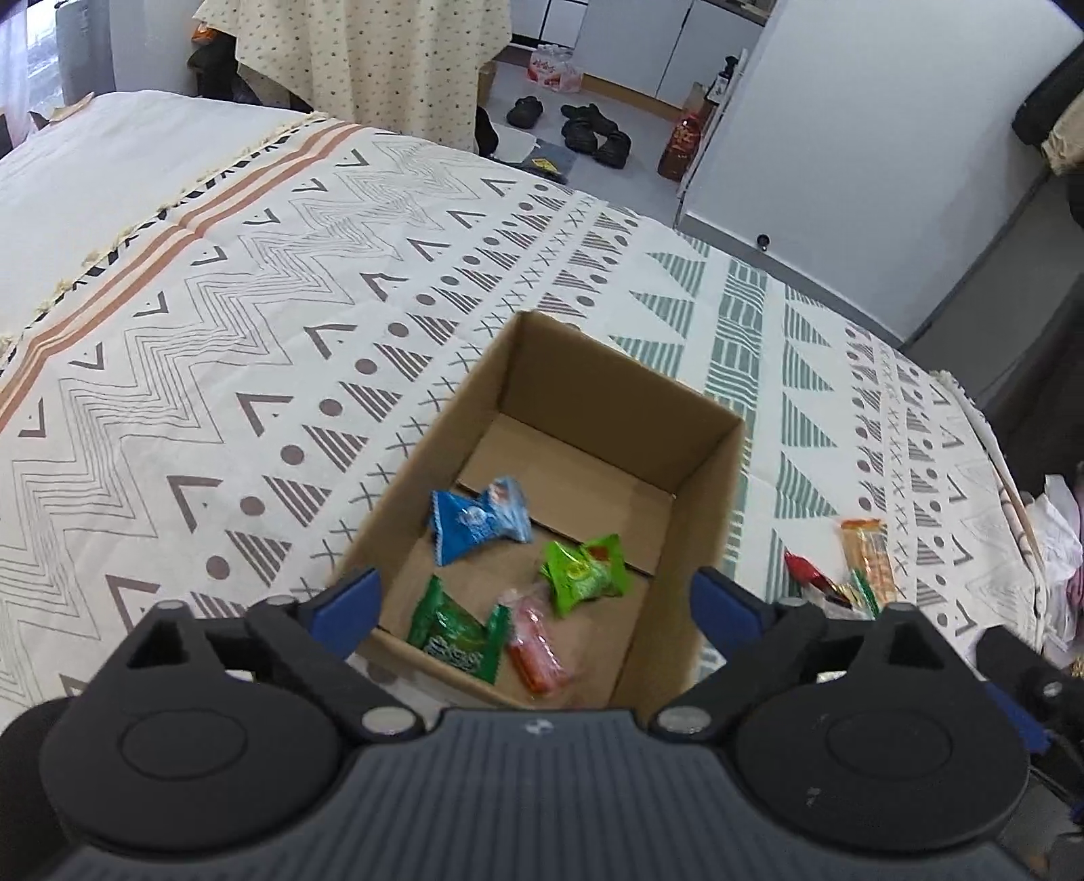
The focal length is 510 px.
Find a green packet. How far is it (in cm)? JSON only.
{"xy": [446, 631], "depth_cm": 23.4}
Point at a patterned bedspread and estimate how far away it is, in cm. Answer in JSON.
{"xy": [209, 411], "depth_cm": 30.6}
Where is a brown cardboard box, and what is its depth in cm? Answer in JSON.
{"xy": [608, 444], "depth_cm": 33.8}
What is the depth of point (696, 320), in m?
0.493
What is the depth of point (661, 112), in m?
2.074
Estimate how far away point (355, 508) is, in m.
0.299
